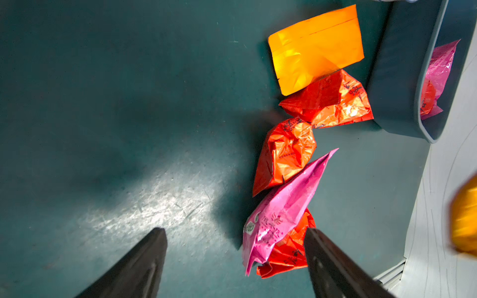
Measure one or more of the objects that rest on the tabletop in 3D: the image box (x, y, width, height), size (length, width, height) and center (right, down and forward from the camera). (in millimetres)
- orange foil packet: [253, 117, 64, 79]; [74, 39, 37]; [35, 5, 163] mm

